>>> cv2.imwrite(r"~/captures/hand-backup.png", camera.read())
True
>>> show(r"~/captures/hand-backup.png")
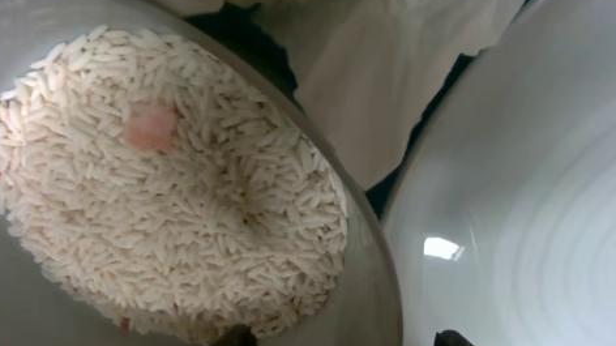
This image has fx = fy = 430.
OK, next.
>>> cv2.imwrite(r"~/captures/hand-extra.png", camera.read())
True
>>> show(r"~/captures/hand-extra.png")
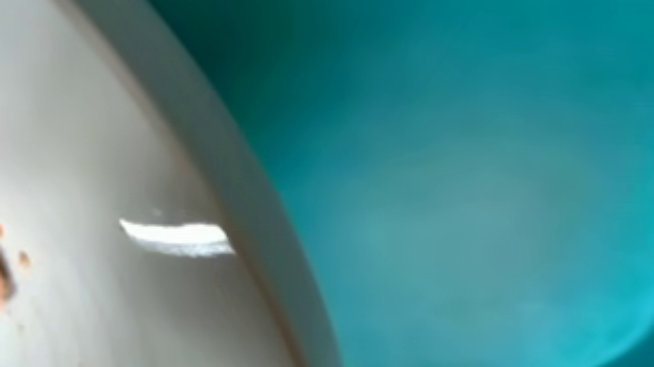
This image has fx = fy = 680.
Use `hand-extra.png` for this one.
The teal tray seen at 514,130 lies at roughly 175mm from the camera.
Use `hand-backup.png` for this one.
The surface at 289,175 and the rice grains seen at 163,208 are 34mm apart.
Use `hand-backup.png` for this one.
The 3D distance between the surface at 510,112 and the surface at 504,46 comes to 16mm.
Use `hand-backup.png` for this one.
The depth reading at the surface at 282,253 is 113mm.
